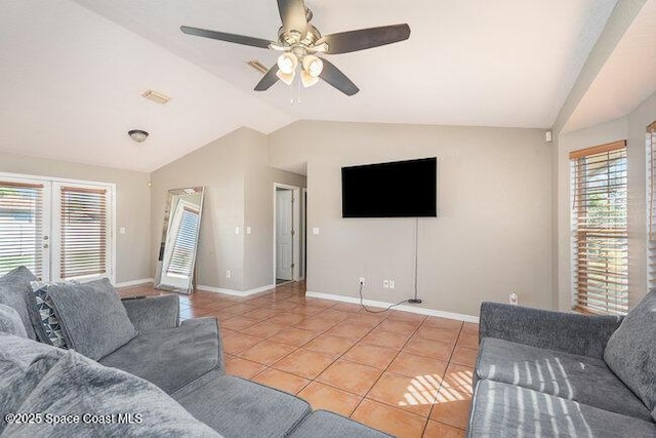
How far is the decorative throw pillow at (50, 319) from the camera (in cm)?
163.9
